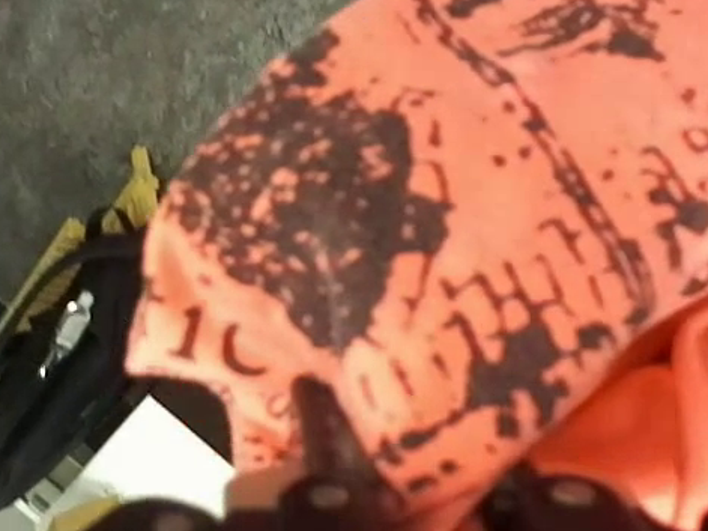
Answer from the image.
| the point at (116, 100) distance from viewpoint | 1.86 m. |
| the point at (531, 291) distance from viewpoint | 0.15 m. |
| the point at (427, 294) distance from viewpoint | 0.14 m. |
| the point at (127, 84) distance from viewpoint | 1.82 m. |
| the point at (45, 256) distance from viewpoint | 2.21 m. |
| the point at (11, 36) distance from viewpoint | 1.87 m. |
